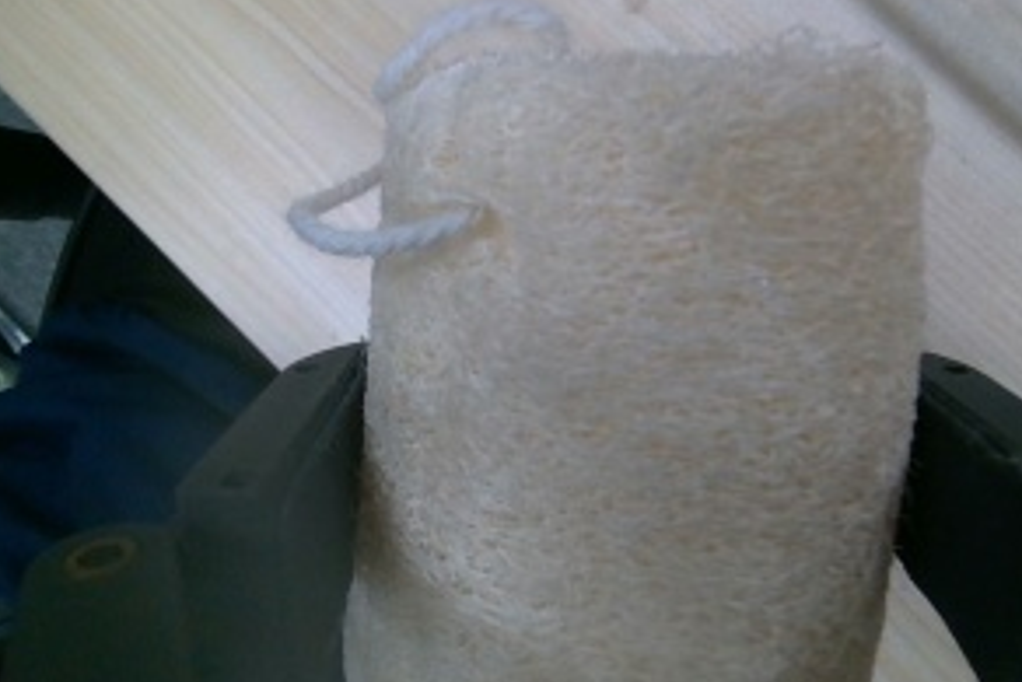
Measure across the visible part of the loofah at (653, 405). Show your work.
Real size ≈ 5.3 cm
Edge pixels: (369, 383), (906, 426)
Apparent size = √((906 - 369)² + (426 - 383)²) = 539 px
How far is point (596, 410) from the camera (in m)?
0.067
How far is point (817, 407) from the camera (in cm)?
6.8
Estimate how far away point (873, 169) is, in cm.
6.4
